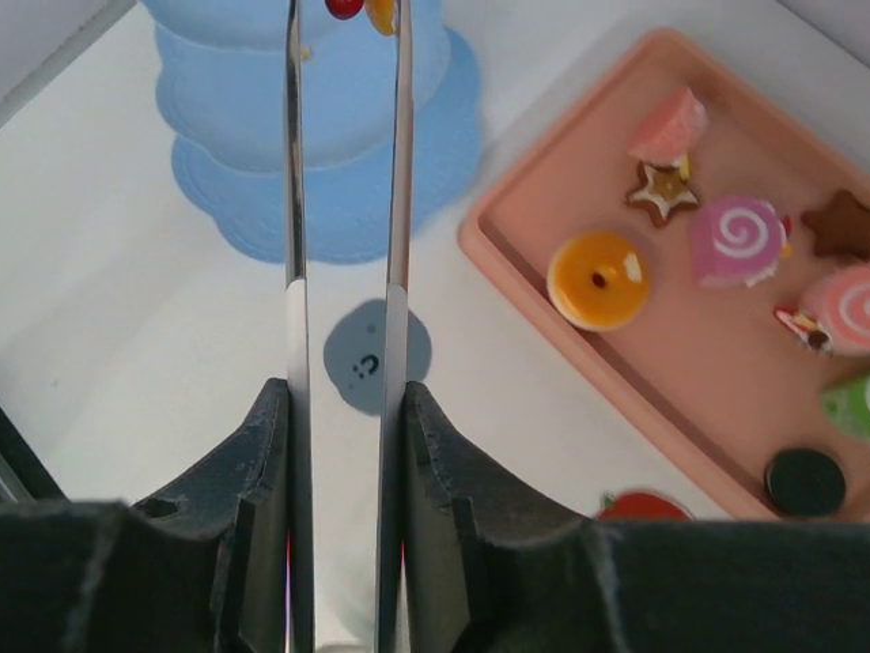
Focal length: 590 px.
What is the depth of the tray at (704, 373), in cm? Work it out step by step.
Real span ~ 24.3 cm
Edge pixels: (626, 416), (867, 175)
Apparent span = sqrt((867 - 626)**2 + (416 - 175)**2) = 341 px
Depth = focal length * real span / apparent span = 590 * 24.3 / 341 = 42.0 cm
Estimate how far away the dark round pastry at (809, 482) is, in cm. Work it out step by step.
Real span ~ 5.1 cm
Edge pixels: (766, 482), (844, 482)
Apparent span = 844 - 766 = 78 px
Depth = focal length * real span / apparent span = 590 * 5.1 / 78 = 38.6 cm
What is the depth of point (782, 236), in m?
0.394
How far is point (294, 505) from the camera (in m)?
0.108
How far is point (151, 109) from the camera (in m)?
0.525
